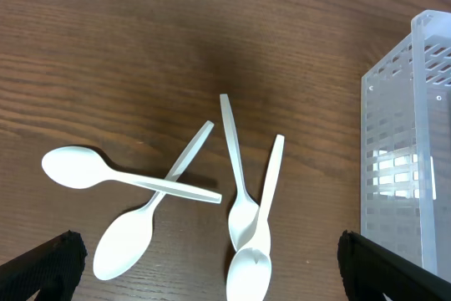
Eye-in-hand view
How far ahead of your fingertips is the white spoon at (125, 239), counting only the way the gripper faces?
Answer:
10.4 cm
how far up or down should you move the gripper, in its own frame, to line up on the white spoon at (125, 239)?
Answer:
down: 9.8 cm
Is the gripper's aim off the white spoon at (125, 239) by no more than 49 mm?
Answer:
no
